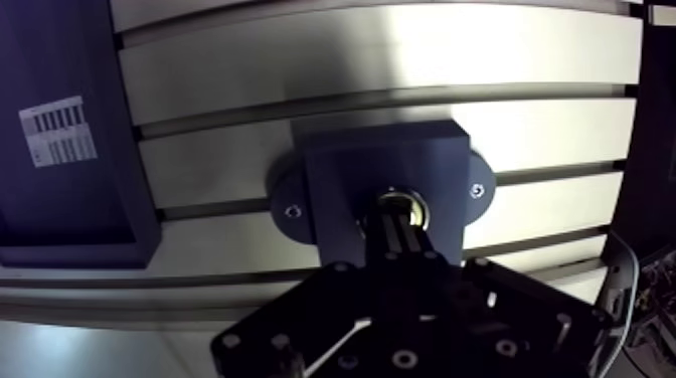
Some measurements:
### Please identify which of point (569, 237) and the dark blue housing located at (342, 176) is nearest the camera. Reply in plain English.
In the comparison between point (569, 237) and the dark blue housing located at (342, 176), the closer to the camera is the dark blue housing located at (342, 176).

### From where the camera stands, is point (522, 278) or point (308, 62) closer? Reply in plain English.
Between point (522, 278) and point (308, 62), the lens is nearest to point (522, 278).

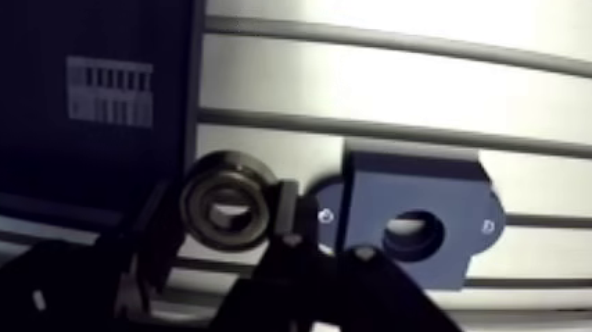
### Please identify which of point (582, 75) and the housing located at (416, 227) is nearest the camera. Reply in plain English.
In the comparison between point (582, 75) and the housing located at (416, 227), the closer to the camera is point (582, 75).

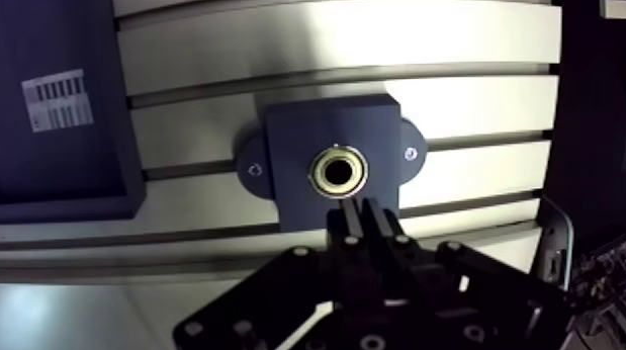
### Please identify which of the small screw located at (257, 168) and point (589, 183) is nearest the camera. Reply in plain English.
In the comparison between the small screw located at (257, 168) and point (589, 183), the closer to the camera is the small screw located at (257, 168).

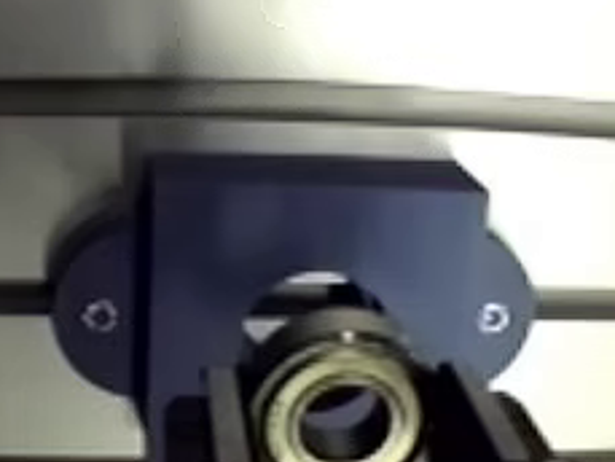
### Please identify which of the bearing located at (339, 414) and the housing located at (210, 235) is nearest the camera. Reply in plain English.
In the comparison between the bearing located at (339, 414) and the housing located at (210, 235), the closer to the camera is the bearing.

